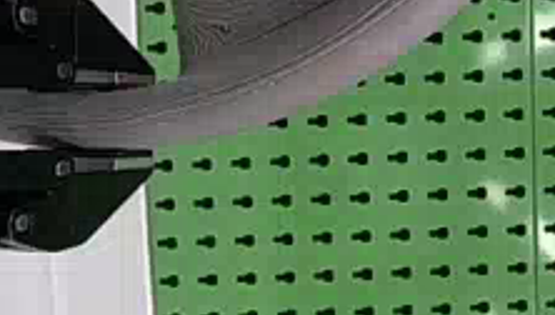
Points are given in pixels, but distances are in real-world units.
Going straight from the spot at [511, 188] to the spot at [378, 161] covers 0.18 m.
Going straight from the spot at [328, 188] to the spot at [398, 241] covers 0.11 m.
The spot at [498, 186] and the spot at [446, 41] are 0.20 m apart.
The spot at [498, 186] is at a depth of 0.66 m.
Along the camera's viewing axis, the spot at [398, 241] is 0.69 m out.
